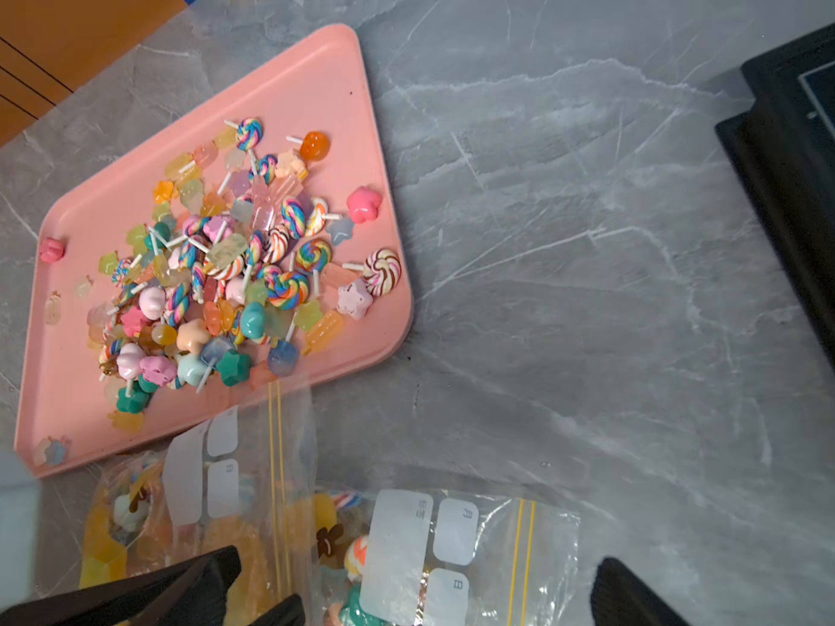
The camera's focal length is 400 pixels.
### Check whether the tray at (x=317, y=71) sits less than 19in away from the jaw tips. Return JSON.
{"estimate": true}

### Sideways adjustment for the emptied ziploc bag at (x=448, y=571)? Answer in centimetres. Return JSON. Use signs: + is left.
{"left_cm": -1.9}

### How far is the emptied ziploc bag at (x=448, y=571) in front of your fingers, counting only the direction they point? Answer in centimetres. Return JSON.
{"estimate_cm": 6.7}

